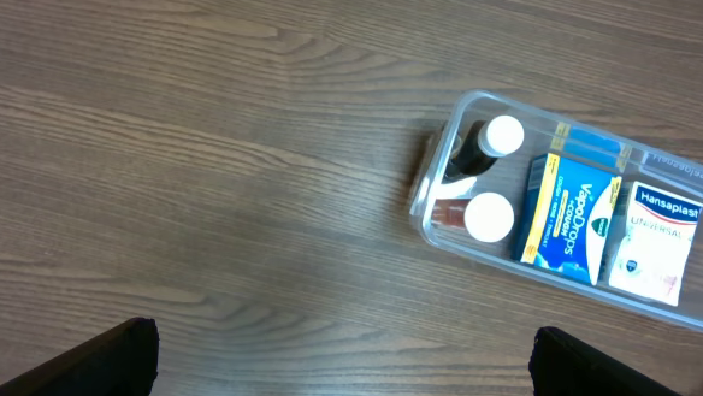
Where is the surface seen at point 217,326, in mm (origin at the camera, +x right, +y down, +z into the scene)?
(-136, 130, 389)

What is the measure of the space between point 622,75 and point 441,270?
0.972ft

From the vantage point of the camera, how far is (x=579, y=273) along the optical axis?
373 millimetres

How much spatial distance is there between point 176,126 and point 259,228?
13.3cm

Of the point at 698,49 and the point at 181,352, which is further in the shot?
the point at 698,49

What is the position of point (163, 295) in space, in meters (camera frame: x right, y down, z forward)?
(-0.189, 0.098, 0.386)

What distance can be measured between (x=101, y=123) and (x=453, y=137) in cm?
34.1

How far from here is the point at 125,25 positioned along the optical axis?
391 mm

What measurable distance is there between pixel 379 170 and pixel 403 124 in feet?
0.18

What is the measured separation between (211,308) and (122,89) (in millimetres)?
239

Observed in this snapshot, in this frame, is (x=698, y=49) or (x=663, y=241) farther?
(x=698, y=49)

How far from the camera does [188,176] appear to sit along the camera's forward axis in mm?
392

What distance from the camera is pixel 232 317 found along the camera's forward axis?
1.283 ft

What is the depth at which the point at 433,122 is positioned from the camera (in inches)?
16.36

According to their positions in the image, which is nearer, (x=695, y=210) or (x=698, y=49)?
(x=695, y=210)

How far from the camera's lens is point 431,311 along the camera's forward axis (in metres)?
0.41

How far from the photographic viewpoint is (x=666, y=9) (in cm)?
44.3

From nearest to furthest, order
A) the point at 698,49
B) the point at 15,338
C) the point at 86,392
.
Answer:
the point at 86,392 → the point at 15,338 → the point at 698,49

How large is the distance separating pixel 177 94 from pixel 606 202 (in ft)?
1.45

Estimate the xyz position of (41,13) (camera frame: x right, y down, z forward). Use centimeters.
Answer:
(-31.2, -18.5, 38.5)

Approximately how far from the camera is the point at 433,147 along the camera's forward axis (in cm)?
40.6

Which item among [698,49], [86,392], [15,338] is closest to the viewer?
[86,392]

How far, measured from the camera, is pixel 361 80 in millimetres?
410
